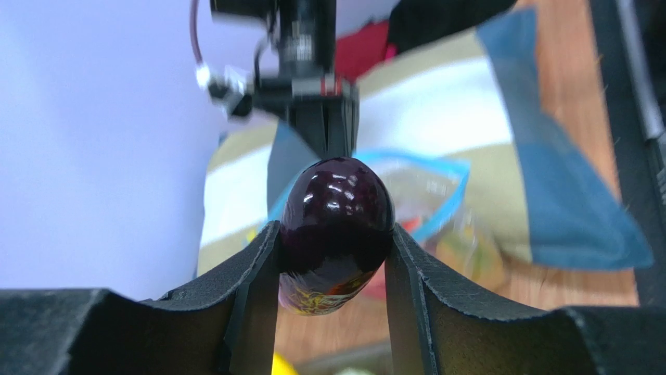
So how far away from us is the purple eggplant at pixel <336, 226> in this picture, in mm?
It's 115 mm away.

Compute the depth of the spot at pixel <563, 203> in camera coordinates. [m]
It's roughly 0.373 m from the lens.

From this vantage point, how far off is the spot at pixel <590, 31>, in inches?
About 20.9 in from the camera.

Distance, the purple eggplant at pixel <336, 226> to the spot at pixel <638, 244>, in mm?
Close to 392 mm.

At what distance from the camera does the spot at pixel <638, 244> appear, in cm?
That's 34.7 cm.

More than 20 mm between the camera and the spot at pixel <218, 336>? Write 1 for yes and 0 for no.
1

